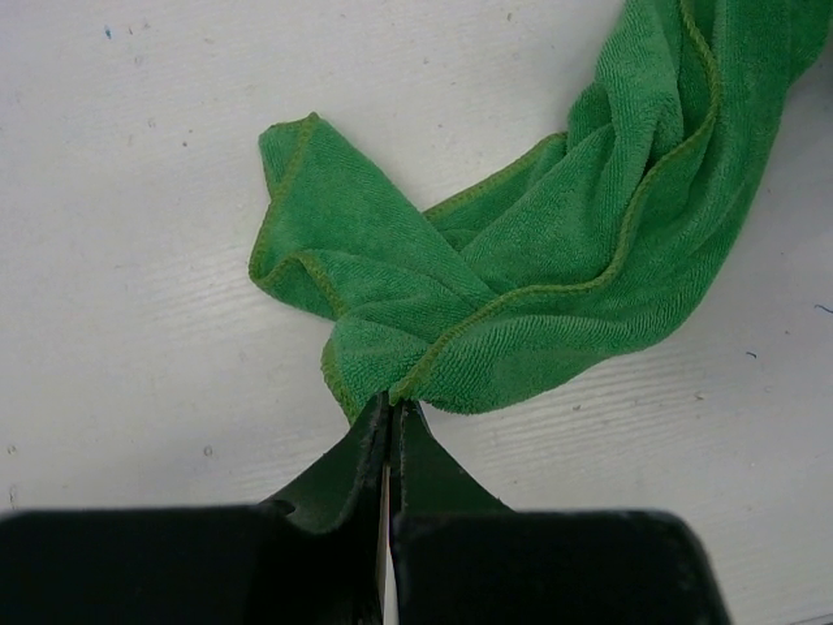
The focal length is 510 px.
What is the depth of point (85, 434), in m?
0.24
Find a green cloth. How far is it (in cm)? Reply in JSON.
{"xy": [470, 305], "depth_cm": 21.4}
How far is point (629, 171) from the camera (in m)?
0.20
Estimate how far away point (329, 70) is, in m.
0.23
